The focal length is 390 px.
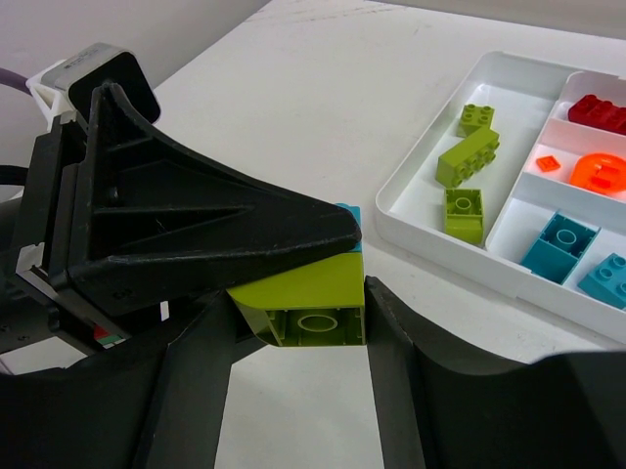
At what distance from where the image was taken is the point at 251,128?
484mm

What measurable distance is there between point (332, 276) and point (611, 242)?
312 mm

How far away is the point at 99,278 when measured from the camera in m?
0.105

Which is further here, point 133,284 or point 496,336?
point 496,336

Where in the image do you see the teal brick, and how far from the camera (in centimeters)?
(352,211), 13.4 centimeters

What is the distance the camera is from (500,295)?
31.1 cm

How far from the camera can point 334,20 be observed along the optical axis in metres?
0.615

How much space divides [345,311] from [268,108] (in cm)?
42.5

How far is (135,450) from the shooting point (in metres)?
0.068

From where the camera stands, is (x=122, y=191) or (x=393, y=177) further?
(x=393, y=177)

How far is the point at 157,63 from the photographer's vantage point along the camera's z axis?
64.2 cm

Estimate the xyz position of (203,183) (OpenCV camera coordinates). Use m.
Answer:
(-0.039, -0.019, 0.137)

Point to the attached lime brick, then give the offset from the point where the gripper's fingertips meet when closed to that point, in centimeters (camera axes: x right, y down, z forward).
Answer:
[315, 304], offset (0.5, 0.1, -3.2)

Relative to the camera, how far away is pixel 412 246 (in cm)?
33.5

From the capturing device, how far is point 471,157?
0.361 meters

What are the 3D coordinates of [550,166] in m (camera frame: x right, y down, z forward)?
(0.227, -0.068, 0.370)

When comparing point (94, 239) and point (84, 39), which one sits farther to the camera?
point (84, 39)

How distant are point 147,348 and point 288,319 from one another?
62mm

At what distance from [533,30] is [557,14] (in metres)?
0.042
